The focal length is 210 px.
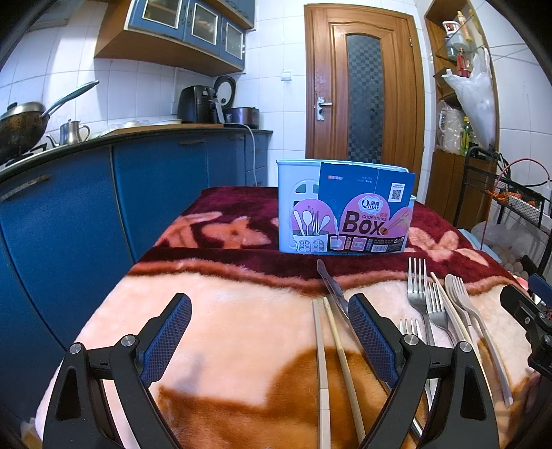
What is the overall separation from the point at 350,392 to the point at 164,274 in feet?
0.70

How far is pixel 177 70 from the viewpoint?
1019 mm

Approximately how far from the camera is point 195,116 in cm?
98.8

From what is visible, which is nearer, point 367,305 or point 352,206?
point 367,305

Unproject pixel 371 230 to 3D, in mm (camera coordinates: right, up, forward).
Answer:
(120, 7, 237)

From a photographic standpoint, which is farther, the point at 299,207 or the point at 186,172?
the point at 186,172

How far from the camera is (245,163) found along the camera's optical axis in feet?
4.05

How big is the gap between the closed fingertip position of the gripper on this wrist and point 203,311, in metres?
0.08

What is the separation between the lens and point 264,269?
22.8cm

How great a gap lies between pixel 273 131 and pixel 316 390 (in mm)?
1627

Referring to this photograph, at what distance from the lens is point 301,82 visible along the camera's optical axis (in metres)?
1.24

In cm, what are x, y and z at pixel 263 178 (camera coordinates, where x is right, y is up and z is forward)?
(-5.8, 43.2, 155.3)

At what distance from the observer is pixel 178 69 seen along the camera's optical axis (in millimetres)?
1021

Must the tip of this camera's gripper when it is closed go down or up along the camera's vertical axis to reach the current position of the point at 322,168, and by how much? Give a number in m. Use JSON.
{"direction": "up", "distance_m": 0.104}

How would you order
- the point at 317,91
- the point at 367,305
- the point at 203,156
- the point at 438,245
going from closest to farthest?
the point at 367,305 → the point at 438,245 → the point at 203,156 → the point at 317,91

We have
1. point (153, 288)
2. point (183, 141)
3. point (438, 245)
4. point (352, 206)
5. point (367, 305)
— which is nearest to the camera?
point (367, 305)

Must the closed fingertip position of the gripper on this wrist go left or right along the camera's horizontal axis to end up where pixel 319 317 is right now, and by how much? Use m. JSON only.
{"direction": "right", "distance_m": 0.040}

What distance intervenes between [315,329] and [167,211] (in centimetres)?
71.9

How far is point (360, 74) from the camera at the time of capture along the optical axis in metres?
1.06

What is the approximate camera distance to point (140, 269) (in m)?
0.22

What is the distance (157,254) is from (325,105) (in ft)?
4.77

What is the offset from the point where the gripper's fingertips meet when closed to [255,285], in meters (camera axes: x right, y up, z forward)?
(-0.016, -0.013, 0.072)

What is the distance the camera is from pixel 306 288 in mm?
199

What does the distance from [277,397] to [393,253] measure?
0.23 m

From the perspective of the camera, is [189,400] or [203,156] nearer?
[189,400]

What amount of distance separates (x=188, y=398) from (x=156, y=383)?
26mm

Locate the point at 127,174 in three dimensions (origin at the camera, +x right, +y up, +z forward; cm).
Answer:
(-43.1, 18.6, 51.5)
